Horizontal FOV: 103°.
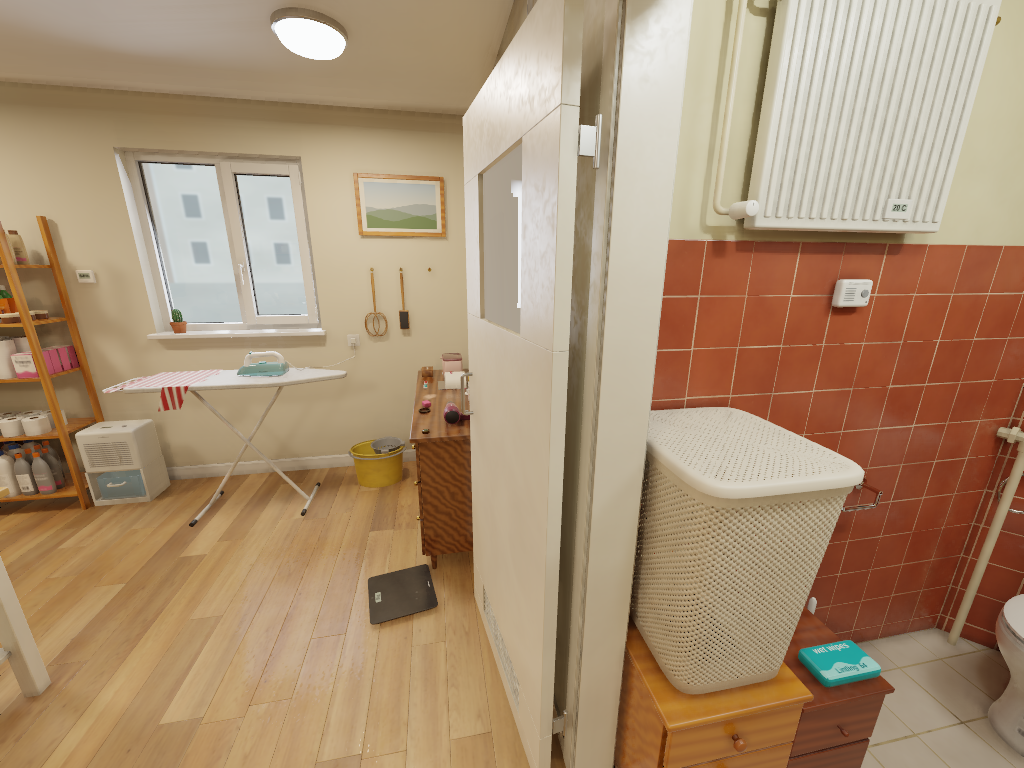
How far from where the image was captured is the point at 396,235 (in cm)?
282.7

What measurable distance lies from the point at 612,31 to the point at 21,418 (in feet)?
12.213

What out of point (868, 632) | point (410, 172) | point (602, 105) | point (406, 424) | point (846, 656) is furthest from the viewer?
point (406, 424)

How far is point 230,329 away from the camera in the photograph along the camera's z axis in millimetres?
2891

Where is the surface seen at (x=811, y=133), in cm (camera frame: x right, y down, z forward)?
(73.9, -61.8, 100.5)

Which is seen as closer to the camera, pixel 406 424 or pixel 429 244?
pixel 429 244

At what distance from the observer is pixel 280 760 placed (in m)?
1.302

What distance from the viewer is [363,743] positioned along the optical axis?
1.350m

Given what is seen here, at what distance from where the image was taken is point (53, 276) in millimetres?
2547

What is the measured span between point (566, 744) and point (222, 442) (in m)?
2.973

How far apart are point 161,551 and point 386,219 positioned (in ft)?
7.822

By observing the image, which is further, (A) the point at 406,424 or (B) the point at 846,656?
(A) the point at 406,424

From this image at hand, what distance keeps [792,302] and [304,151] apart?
287.0 cm

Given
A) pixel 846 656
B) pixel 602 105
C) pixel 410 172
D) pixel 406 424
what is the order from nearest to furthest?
pixel 602 105, pixel 846 656, pixel 410 172, pixel 406 424

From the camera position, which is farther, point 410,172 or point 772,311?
point 410,172

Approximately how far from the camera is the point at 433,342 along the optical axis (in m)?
3.100

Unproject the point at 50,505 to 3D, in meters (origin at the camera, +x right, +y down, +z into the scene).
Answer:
(-3.033, 0.799, 2.676)

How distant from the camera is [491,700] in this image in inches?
58.50

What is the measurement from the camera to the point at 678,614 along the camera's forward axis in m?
0.962

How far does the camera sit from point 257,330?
2.893m

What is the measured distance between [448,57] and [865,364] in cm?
221.0

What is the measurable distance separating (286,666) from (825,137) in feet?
8.116

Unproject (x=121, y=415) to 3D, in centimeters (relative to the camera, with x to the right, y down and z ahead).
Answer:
(-271.6, 21.9, 283.2)
